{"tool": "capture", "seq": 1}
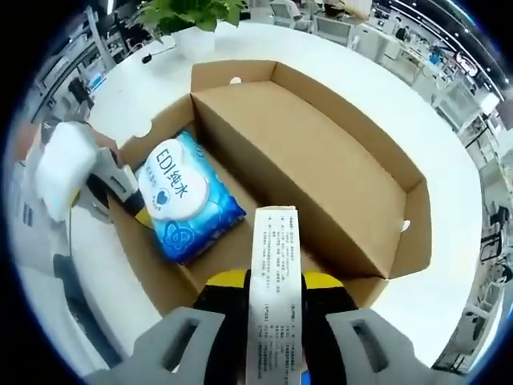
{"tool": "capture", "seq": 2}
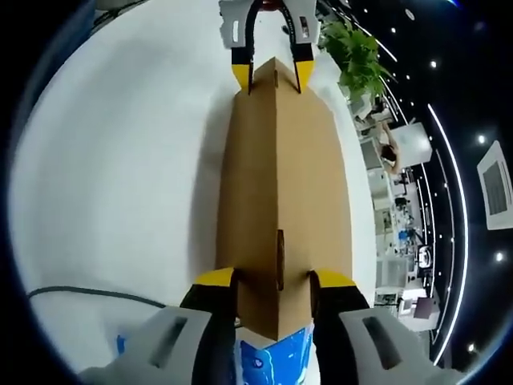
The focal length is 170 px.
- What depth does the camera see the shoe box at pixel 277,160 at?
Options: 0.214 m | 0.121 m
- 0.121 m
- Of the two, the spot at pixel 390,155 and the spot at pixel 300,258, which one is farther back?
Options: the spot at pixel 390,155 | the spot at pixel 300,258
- the spot at pixel 390,155
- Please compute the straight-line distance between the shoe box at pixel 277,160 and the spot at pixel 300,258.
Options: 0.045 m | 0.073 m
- 0.073 m
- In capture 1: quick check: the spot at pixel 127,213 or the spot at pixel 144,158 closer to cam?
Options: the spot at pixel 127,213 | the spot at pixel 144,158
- the spot at pixel 127,213
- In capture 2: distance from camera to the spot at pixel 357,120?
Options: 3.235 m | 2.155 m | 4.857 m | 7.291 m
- 2.155 m
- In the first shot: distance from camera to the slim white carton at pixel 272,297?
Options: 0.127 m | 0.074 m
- 0.074 m
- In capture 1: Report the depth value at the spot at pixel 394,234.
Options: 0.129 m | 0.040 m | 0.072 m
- 0.129 m
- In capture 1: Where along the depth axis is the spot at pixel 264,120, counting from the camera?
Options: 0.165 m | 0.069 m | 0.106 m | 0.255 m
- 0.165 m
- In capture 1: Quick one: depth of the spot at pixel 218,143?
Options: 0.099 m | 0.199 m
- 0.199 m
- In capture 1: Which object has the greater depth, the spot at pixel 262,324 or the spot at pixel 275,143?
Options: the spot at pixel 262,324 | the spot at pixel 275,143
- the spot at pixel 275,143
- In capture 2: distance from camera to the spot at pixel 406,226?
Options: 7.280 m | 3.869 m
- 3.869 m
